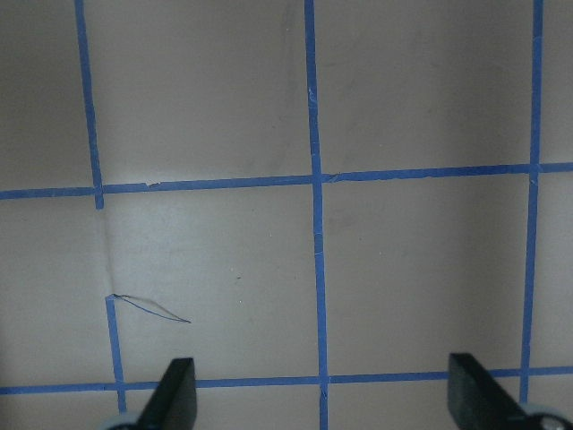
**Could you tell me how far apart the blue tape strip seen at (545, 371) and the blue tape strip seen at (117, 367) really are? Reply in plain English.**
approx 0.515 m

